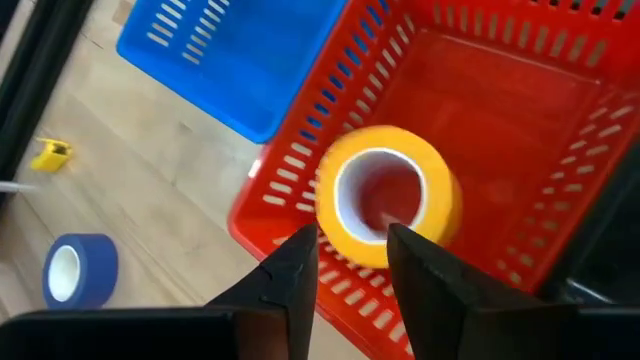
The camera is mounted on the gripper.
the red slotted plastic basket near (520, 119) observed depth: 15 cm
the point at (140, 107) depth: 29 cm
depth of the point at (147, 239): 26 cm
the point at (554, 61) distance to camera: 14 cm
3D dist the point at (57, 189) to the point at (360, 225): 34 cm
